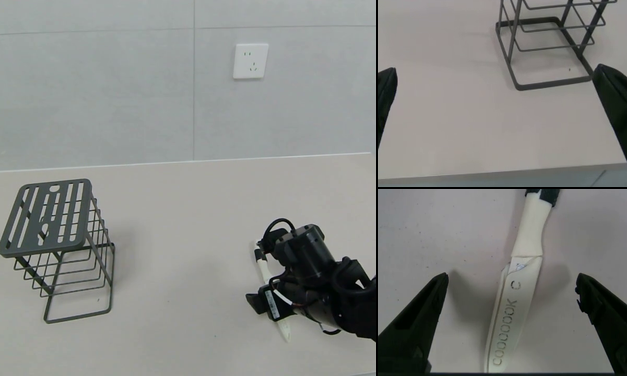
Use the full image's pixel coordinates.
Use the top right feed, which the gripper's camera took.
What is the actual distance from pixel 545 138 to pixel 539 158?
2.8 centimetres

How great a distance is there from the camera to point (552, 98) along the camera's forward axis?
0.351 m

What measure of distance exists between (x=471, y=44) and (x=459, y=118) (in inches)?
5.88

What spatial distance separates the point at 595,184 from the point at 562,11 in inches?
12.40

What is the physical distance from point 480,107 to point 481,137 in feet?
0.147

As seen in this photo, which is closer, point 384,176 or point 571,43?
point 384,176

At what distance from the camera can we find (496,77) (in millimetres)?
370

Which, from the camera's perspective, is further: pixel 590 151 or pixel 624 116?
pixel 590 151

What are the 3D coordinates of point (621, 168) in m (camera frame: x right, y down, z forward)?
(0.133, 0.084, 0.302)

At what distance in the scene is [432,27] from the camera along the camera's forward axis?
0.443m

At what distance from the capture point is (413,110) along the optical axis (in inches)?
12.58

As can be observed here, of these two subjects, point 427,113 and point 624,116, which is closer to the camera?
point 624,116

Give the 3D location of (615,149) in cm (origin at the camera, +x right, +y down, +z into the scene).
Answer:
(12.9, 6.4, 30.9)

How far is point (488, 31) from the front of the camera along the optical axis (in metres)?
0.443

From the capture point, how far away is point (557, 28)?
0.436 meters

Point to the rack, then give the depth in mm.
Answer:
(558, 16), 492 mm

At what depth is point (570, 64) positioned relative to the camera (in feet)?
1.300

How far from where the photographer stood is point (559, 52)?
1.355 feet
